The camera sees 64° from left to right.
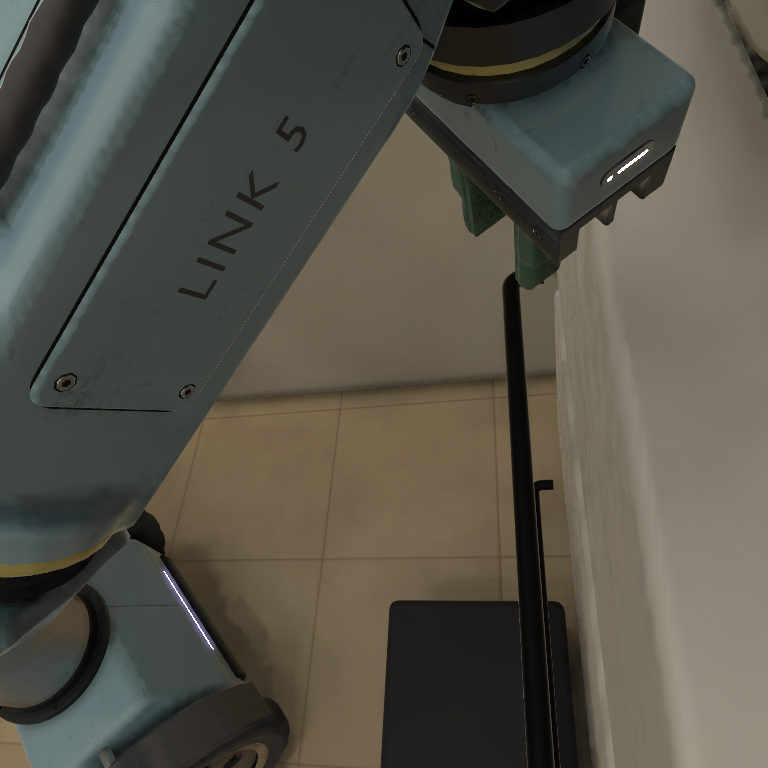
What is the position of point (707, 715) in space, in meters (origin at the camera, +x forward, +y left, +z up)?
(0.220, -0.116, -0.119)

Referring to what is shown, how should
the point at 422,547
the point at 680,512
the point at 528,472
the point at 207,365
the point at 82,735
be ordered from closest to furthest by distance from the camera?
1. the point at 207,365
2. the point at 680,512
3. the point at 528,472
4. the point at 82,735
5. the point at 422,547

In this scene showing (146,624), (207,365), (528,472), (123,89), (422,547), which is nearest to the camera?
(123,89)

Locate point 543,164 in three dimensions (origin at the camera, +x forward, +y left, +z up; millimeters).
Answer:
(168, -44, 60)

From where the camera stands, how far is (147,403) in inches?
5.18

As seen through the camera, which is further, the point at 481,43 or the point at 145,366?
the point at 481,43

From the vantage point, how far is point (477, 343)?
4.236 feet

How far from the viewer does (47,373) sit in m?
0.11

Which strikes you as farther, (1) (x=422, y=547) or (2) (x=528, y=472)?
(1) (x=422, y=547)

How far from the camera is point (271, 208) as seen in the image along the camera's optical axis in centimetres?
12.2

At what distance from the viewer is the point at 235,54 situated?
94 millimetres

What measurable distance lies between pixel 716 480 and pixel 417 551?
3.317ft

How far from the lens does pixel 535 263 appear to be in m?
0.26

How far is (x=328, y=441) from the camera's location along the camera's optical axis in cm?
141.9

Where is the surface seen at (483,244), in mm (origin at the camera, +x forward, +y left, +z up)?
(1052, -170, 239)

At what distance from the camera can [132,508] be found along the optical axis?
0.15m

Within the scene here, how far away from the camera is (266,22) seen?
0.311 feet

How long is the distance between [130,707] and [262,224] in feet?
2.97

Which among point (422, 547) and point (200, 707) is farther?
point (422, 547)

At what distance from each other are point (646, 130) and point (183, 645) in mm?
1019

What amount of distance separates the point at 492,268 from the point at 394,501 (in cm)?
52.5

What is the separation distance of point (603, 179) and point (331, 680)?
1147mm

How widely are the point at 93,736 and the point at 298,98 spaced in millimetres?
954
